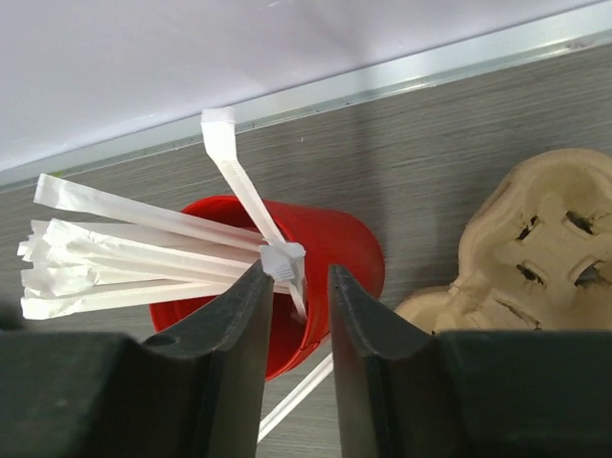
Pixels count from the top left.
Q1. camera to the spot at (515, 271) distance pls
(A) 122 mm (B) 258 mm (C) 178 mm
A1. (B)

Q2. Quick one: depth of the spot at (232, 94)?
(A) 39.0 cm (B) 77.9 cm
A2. (A)

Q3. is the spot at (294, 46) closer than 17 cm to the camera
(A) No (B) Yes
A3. (A)

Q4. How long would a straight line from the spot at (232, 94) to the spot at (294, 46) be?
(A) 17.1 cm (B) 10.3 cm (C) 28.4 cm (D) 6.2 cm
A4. (B)

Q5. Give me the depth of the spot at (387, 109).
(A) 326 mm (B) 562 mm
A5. (A)

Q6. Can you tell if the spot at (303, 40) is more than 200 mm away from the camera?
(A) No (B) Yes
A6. (B)

